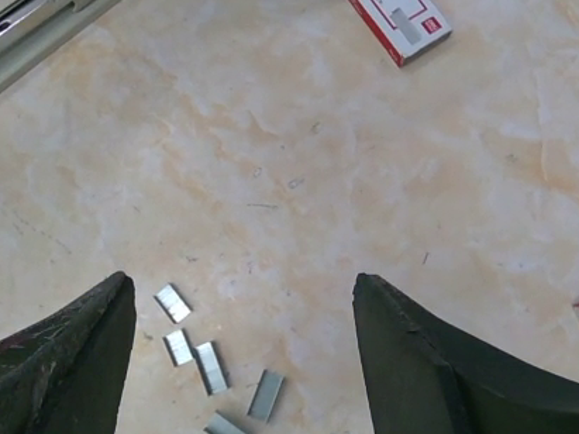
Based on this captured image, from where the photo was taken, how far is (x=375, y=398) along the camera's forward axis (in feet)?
0.423

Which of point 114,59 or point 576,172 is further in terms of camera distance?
point 114,59

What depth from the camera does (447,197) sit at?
34.3cm

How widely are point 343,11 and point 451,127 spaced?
0.105m

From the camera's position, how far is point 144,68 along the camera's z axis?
1.196ft

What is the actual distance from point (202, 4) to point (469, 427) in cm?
35.2

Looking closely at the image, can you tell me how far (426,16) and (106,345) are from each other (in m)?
0.308

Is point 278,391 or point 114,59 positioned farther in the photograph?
point 114,59

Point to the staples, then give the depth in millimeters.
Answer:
[213, 367], 328 millimeters

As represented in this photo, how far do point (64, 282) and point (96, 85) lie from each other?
132 millimetres

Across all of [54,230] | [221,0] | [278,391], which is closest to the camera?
[278,391]

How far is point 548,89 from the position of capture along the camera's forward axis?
1.159ft

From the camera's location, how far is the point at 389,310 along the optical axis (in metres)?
0.116

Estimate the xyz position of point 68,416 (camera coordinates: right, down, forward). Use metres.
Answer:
(-0.038, 0.034, 0.092)

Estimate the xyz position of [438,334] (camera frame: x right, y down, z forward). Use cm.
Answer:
(2.7, 2.1, 10.2)

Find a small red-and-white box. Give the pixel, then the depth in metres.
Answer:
(396,9), 0.353 metres

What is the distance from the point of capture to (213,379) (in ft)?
1.073

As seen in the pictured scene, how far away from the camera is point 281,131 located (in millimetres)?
354

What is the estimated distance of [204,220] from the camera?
0.345 m
